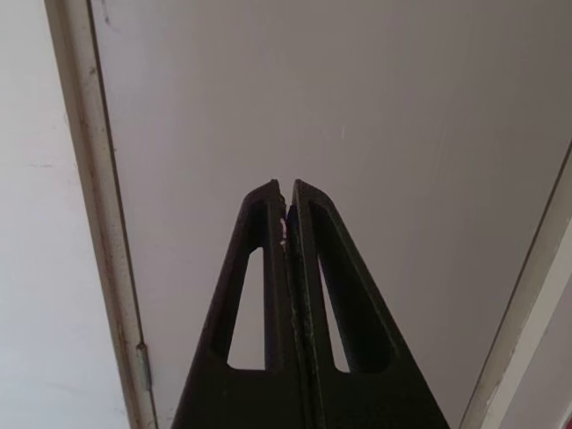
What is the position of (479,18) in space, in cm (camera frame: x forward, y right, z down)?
(56.7, 18.0, -18.6)

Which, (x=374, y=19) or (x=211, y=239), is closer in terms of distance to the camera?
(x=374, y=19)

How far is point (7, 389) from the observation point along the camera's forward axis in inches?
34.39

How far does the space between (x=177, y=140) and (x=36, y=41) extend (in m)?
0.18

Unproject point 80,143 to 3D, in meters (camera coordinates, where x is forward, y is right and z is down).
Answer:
(0.624, -0.232, -0.079)

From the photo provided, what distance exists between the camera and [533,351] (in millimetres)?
788

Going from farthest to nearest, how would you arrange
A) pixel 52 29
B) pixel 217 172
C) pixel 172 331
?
pixel 172 331 → pixel 217 172 → pixel 52 29

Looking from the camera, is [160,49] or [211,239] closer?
[160,49]

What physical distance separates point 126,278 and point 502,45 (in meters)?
0.53

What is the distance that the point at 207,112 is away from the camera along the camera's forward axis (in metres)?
0.62

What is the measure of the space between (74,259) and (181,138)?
0.22 metres

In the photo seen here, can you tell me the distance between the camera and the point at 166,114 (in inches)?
24.57

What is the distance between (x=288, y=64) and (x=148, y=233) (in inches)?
11.17

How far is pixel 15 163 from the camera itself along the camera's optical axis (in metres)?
0.62

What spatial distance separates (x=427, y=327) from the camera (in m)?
0.81

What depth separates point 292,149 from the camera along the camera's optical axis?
650mm

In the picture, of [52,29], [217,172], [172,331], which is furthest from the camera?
[172,331]

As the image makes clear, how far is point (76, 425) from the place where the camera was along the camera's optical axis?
0.93 meters

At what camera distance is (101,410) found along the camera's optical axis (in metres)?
0.90

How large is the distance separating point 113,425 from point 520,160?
0.73 meters

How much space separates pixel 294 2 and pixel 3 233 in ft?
1.46

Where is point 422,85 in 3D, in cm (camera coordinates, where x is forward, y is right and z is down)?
(60.5, 13.6, -13.2)

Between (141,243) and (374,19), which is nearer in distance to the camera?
(374,19)
